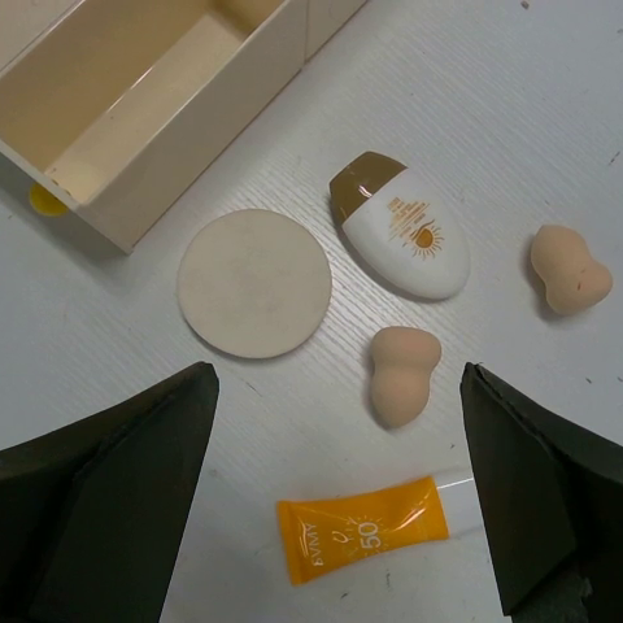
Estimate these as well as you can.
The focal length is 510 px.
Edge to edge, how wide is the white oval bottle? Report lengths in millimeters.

59 millimetres

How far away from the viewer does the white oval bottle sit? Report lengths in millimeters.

295 millimetres

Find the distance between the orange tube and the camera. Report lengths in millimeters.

268 millimetres

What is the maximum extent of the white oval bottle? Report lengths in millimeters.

99 millimetres

